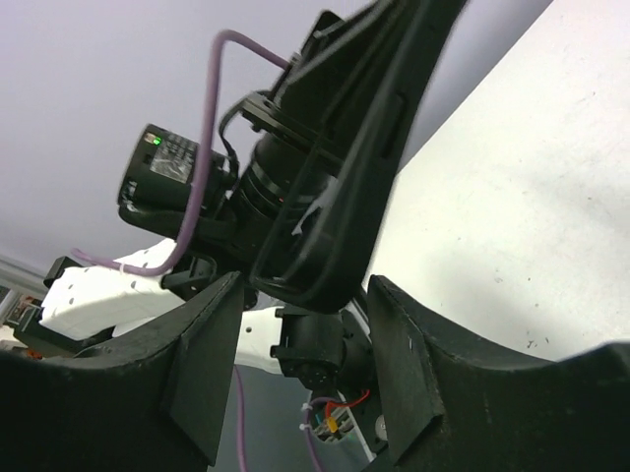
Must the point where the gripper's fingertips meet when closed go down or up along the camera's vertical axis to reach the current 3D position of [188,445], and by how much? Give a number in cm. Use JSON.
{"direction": "down", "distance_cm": 2.8}

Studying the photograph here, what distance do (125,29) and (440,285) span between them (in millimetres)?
536

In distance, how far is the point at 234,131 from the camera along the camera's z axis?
2.017ft

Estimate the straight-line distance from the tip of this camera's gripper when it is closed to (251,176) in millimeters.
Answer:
109

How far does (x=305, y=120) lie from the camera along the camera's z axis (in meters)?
0.178

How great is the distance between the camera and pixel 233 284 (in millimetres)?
130

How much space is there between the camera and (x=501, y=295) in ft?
1.429

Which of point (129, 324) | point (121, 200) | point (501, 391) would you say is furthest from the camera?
point (129, 324)

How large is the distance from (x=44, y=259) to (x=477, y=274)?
0.657 metres

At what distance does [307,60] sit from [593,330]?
35.1 centimetres

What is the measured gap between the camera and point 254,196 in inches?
9.46

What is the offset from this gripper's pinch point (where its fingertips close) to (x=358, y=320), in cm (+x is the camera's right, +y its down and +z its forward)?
(7.1, 10.8, 42.5)

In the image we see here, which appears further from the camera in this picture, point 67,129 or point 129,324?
point 67,129

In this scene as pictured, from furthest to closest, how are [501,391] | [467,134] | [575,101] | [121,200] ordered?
1. [467,134]
2. [575,101]
3. [121,200]
4. [501,391]

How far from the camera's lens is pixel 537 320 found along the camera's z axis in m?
0.394

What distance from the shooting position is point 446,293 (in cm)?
48.8

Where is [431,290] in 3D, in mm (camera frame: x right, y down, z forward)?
(155, 73, 507)

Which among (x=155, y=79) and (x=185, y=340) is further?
(x=155, y=79)

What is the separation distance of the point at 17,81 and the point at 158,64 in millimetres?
180

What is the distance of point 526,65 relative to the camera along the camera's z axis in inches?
23.28

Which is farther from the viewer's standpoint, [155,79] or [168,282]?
[155,79]

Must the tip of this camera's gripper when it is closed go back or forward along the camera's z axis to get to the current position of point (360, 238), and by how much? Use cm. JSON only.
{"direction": "back", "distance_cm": 4.4}

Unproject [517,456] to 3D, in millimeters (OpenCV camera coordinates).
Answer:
(27, 29, 50)

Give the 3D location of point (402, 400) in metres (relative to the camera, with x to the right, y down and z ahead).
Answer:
(0.022, 0.041, 0.096)

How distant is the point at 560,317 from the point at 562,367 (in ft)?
1.349

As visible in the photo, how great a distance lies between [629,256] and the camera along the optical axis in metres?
0.365

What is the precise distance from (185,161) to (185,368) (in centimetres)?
17.7
